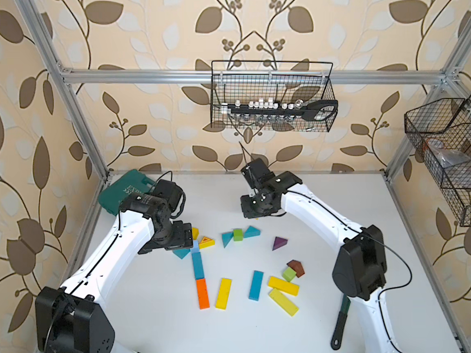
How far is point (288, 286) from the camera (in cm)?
91.9
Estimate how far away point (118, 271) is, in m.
0.488
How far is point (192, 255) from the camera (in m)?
0.981
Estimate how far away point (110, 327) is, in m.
0.476
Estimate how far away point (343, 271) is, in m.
0.572
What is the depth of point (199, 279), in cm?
93.6
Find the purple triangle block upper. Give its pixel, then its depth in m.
(278, 242), 1.000 m
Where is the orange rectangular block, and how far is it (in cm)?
(202, 295), 90.1 cm
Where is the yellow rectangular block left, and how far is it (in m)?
(223, 293), 0.904 m
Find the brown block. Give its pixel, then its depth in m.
(295, 264), 0.950 m
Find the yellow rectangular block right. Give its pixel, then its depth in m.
(282, 285), 0.921 m
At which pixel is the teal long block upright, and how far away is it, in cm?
(255, 283), 92.8 cm
